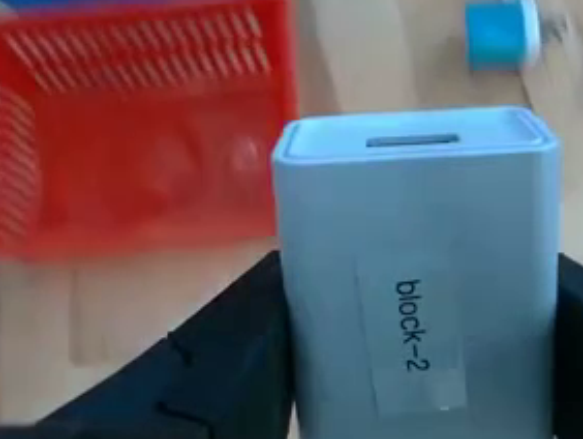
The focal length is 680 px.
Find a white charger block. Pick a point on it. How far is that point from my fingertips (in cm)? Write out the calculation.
Where the fingertips would meet: at (427, 286), depth ≈ 10.9 cm
White charger block: at (414, 191), depth ≈ 8.4 cm
Forward = object depth - fingertip depth = 8.4 - 10.9 = -2.5 cm
Right of the fingertips ≈ -0.4 cm
Down from the fingertips ≈ -1.6 cm
Total distance = √(forward² + right² + down²) = √((-2.5)² + (-0.4)² + (-1.6)²) = 3.0 cm
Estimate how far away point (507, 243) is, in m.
0.086
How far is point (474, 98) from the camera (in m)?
0.345
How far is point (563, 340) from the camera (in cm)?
9.0
